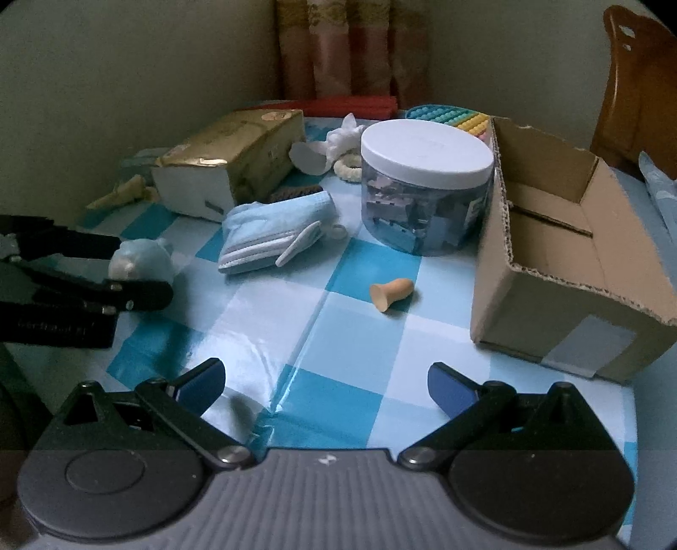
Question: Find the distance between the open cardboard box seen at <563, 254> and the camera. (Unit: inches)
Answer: 8.4 in

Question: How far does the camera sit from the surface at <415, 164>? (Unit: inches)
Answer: 6.9 in

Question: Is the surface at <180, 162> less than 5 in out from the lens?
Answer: no

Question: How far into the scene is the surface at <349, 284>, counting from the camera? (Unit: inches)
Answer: 8.1 in

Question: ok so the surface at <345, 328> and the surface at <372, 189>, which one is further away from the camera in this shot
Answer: the surface at <372, 189>

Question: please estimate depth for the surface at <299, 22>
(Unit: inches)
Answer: 18.8 in

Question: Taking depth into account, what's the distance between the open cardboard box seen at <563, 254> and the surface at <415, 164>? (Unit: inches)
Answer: 6.3 in

